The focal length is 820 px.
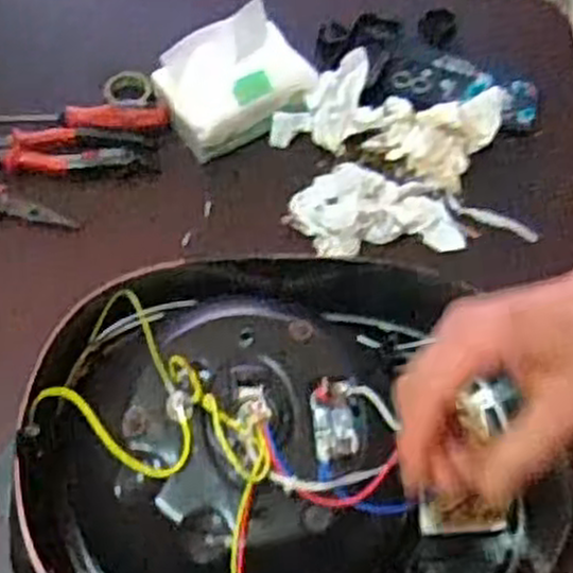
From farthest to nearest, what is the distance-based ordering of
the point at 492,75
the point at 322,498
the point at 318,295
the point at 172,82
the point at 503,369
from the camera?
the point at 492,75 → the point at 172,82 → the point at 318,295 → the point at 322,498 → the point at 503,369

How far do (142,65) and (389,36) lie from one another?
31.6 cm

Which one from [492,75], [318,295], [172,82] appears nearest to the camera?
[318,295]

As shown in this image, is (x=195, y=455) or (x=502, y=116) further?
(x=502, y=116)

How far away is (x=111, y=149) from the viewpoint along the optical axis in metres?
0.812

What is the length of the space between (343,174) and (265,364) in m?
0.346

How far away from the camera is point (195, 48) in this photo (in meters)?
0.773

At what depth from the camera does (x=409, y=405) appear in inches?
15.75

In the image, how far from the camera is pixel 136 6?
0.986m

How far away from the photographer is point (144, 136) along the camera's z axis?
32.19 inches

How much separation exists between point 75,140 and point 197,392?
41.6 centimetres

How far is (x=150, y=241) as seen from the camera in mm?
775

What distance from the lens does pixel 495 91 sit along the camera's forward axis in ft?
2.817

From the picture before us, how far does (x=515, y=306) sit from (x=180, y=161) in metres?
0.478

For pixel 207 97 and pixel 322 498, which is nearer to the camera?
pixel 322 498

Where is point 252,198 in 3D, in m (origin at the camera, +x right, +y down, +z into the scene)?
(-0.032, -0.085, 0.793)

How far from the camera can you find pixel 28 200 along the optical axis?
30.62 inches

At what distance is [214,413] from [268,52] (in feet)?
1.500

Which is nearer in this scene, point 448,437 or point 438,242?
point 448,437

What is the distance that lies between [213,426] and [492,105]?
524 mm

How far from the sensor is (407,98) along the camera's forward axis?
855 millimetres

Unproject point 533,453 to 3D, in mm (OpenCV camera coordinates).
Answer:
(116, 78, 378)

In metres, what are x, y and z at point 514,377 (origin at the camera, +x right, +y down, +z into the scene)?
(0.108, 0.043, 0.383)
